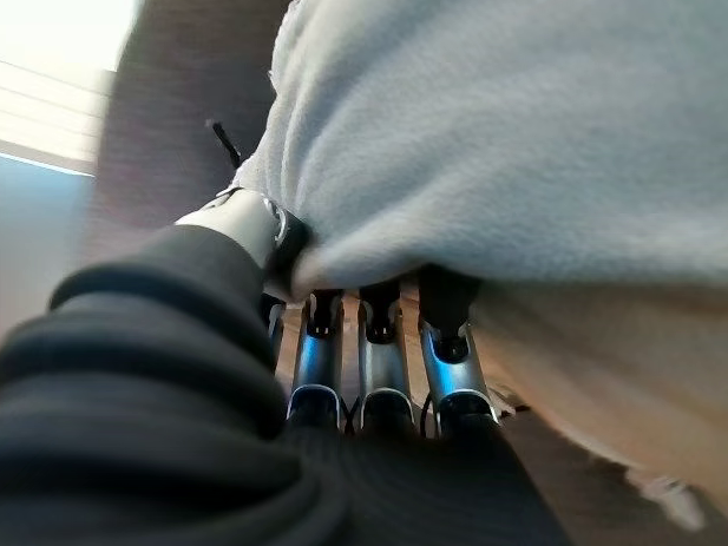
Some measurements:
Length of the straight line joining the surface at column 589, row 221 and the surface at column 395, row 181? Measure in inches. Approximately 1.7 in
8 in: is the surface at column 421, row 197 farther than that from the camera? Yes or no? No
please estimate depth for the surface at column 395, row 181
Measure in inches. Approximately 3.8 in
For the surface at column 319, row 353 and the surface at column 589, row 221, whose distance to the camera is larger? The surface at column 319, row 353
Answer this for the image: the surface at column 229, row 127 closer to the camera than the surface at column 419, row 139? Yes or no? No
what's the real distance the surface at column 421, row 197 to the surface at column 319, row 353
Measure in inches. Approximately 2.3 in
